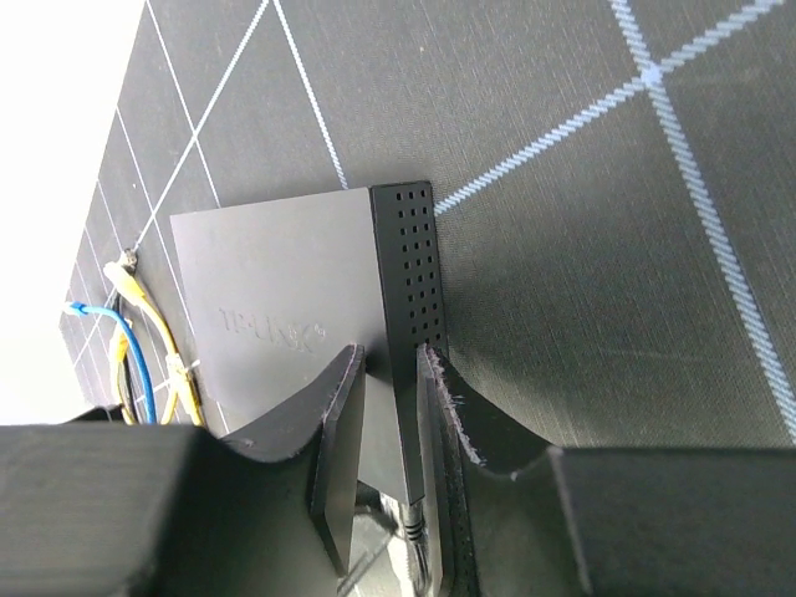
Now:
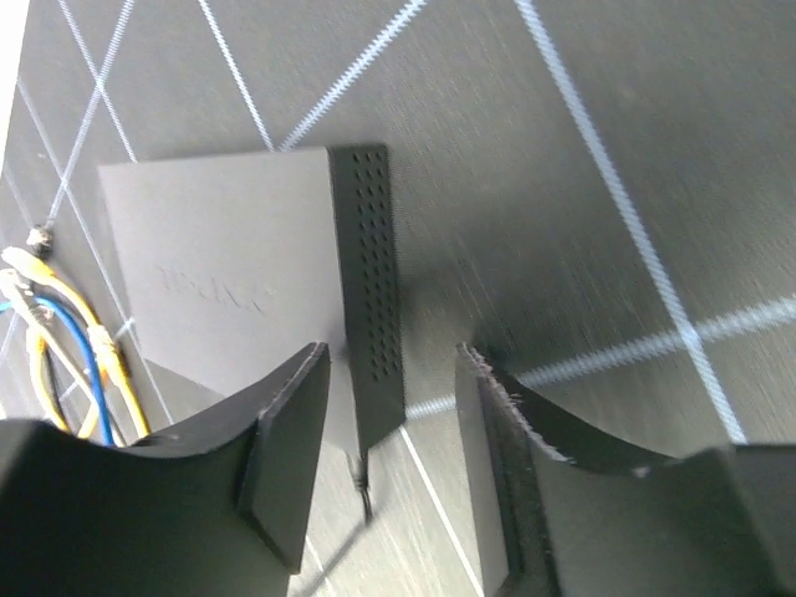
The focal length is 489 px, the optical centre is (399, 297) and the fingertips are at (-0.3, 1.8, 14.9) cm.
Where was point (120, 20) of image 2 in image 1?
[220, 83]
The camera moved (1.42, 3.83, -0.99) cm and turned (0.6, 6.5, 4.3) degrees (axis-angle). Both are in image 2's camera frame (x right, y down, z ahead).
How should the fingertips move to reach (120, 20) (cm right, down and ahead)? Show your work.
Match in image 1: (220, 83)
Lens distortion: small
Corrected for the turn = (220, 83) rotated by (-0.6, -6.5, -4.3) degrees = (139, 95)
Parallax in y = 95 - 20 = 75 px
Pixels from centre = 95 - 297 = -202 px
Depth = (focal length · move down - pixels from centre · move ahead) / parallax = (489 · 3.83 - (-202) · (-0.99)) / 75 = (1872.87 - 199.98) / 75 = 1672.89 / 75 = 22.3 cm
Right of the camera ≈ -13.0 cm
Down from the camera ≈ -12.8 cm
Offset = (right, down, depth) - fingertips = (-13.0, -12.8, 22.3) - (-0.3, 1.8, 14.9) = (-12.7, -14.6, 7.4) cm
Between the fingers? no
